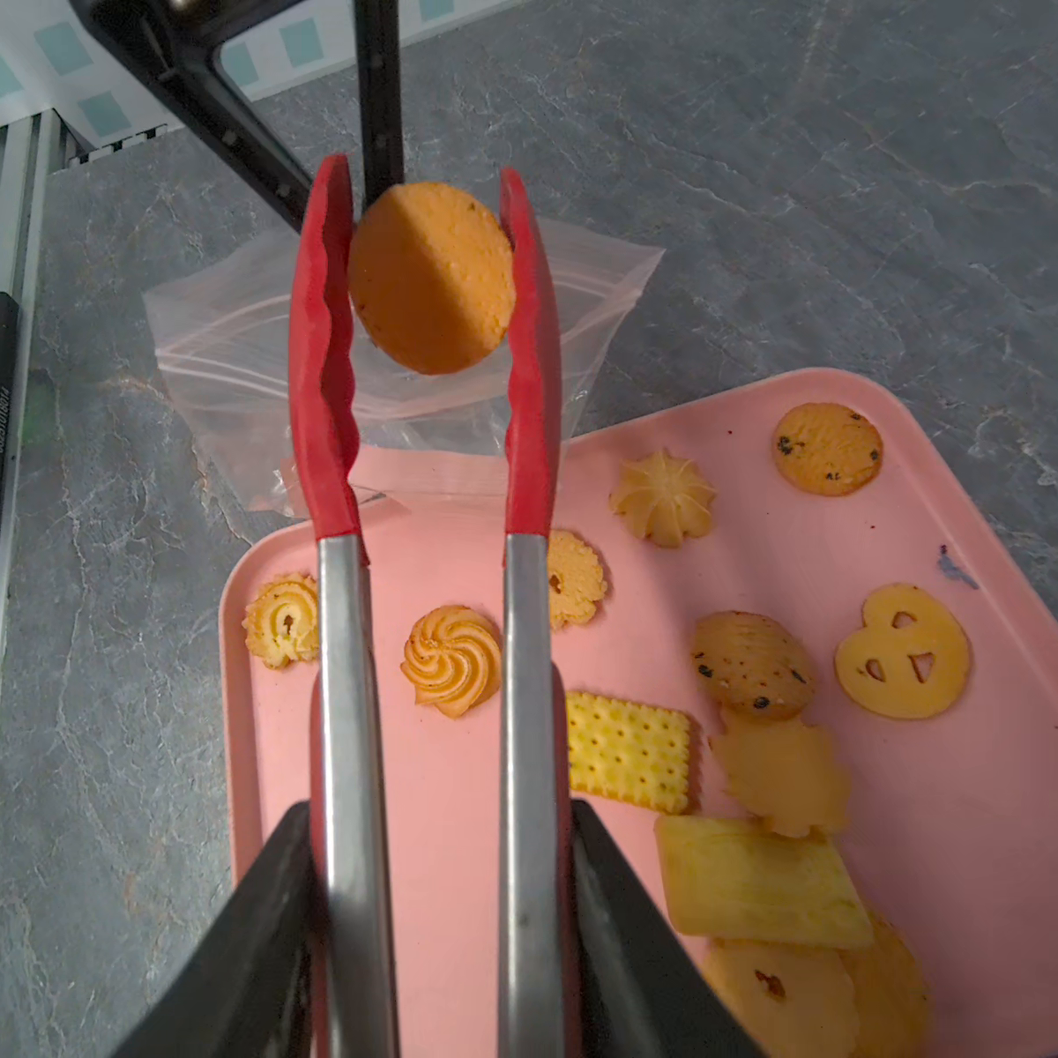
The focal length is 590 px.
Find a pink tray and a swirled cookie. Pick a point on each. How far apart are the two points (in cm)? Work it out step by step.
Pink tray: at (1024, 843), depth ≈ 19.3 cm
Swirled cookie: at (453, 659), depth ≈ 23.7 cm
Gap in the image plane ≈ 19.1 cm
Depth gap = 23.7 - 19.3 = 4.4 cm
Straight-line distance = √(gap in the image plane² + depth gap²) = √(19.1² + 4.4²) = 19.6 cm
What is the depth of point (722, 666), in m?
0.216
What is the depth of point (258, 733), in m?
0.250
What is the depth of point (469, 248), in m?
0.117
